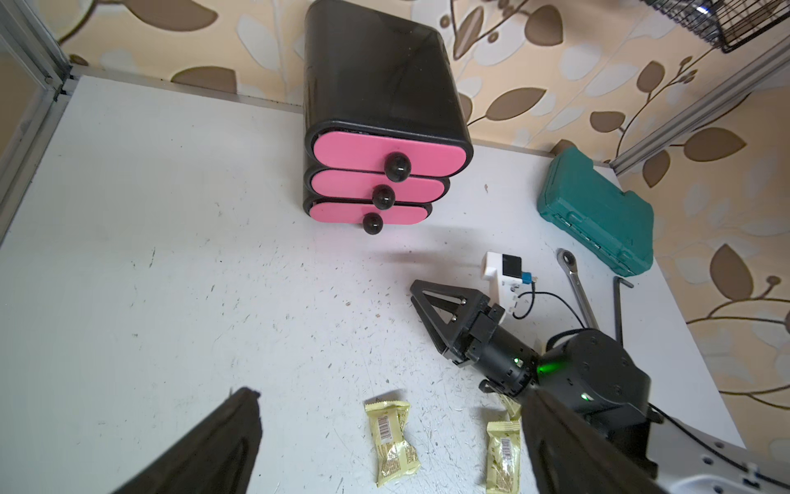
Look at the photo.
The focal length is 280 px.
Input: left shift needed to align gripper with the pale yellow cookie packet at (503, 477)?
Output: no
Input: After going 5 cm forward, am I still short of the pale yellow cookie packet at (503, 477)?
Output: yes
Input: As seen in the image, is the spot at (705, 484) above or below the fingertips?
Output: below
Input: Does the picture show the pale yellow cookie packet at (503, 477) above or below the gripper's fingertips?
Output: below
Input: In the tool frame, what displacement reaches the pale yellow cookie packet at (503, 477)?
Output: 13.6 cm right, then 30.7 cm down, then 12.1 cm forward
